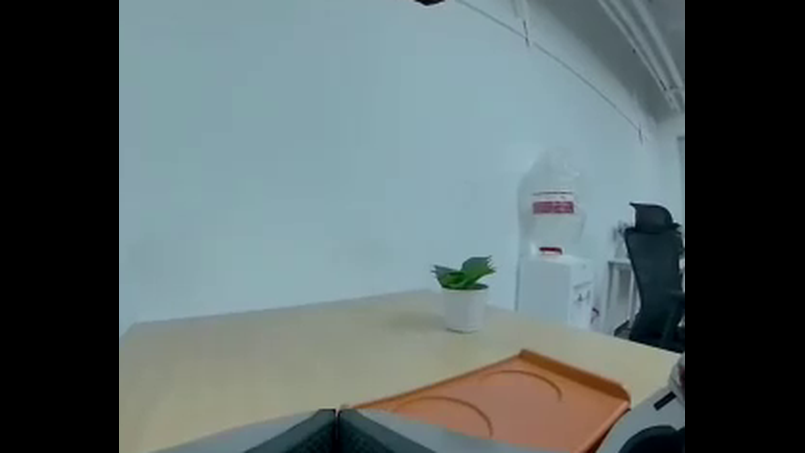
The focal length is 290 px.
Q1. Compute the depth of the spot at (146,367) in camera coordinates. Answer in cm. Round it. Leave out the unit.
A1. 33

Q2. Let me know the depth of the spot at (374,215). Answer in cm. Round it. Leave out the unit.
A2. 95

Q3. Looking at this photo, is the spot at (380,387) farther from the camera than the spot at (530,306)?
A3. no

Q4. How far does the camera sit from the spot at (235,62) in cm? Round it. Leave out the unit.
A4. 71

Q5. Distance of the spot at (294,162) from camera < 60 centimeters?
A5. no

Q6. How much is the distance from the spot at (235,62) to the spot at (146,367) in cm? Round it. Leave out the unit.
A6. 82

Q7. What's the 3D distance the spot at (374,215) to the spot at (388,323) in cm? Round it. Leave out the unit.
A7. 41

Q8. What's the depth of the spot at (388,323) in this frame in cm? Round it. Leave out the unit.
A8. 64

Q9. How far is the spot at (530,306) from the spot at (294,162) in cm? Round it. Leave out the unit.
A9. 116

